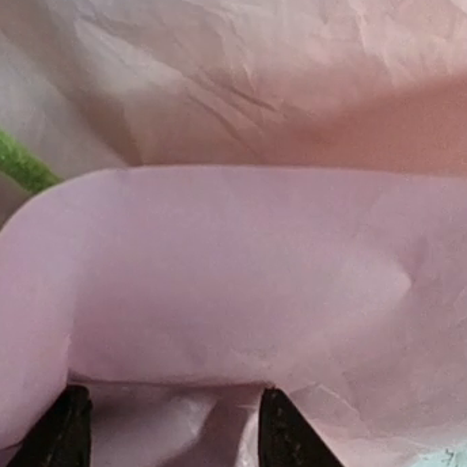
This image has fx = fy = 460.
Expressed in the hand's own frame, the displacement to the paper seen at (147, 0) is 7 millimeters left, 81 millimeters up and 61 millimeters forward.
